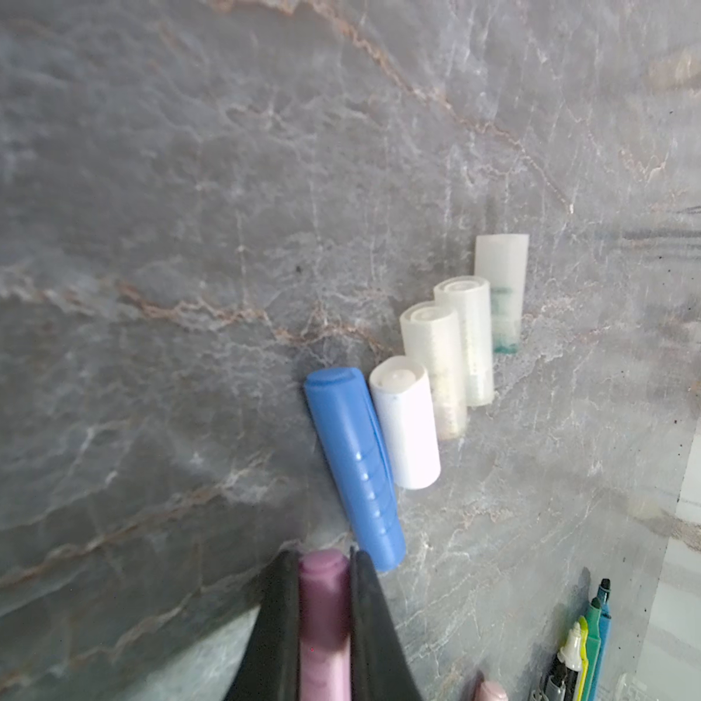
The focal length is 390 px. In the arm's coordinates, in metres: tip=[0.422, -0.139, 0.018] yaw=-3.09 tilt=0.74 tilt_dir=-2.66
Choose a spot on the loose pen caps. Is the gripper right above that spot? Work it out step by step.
Loose pen caps: at (430, 363)
Spot straight below the gripper: (299, 552)
Offset right in the image ≈ 0.035 m
Offset up in the image ≈ 0.043 m
Image right, in the arm's axes = (cos(yaw), sin(yaw)) = (cos(-3.09), sin(-3.09)) = (-0.999, -0.052)
Image up, in the arm's axes = (-sin(yaw), cos(yaw)) = (0.052, -0.999)
Move = offset right × image right + offset up × image up = 0.035 × (-0.999, -0.052) + 0.043 × (0.052, -0.999) = (-0.033, -0.045) m
Target = tip + move = (0.422, -0.139) + (-0.033, -0.045) = (0.389, -0.184) m
Length of the move = √((-0.033)² + (-0.045)²) = 0.056 m
Lined up (within 0.02 m)? 0.056 ≥ 0.02, so no
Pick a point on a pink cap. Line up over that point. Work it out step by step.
Pink cap: at (322, 611)
Spot straight below the gripper: (299, 552)
Offset right in the image ≈ -0.013 m, after correcting for the viewing angle (in raw pixels, the point is right of the landing spot)
Offset up in the image ≈ 0.008 m, after correcting for the viewing angle (in raw pixels, the point is below the landing spot)
Image right, in the arm's axes = (cos(yaw), sin(yaw)) = (cos(-3.09), sin(-3.09)) = (-0.999, -0.052)
Image up, in the arm's axes = (-sin(yaw), cos(yaw)) = (0.052, -0.999)
Move = offset right × image right + offset up × image up = -0.013 × (-0.999, -0.052) + 0.008 × (0.052, -0.999) = (0.013, -0.007) m
Target = tip + move = (0.422, -0.139) + (0.013, -0.007) = (0.435, -0.146) m
Length of the move = √(0.013² + (-0.007)²) = 0.015 m
Lined up before the move (within 0.02 m)? 0.015 < 0.02, so yes
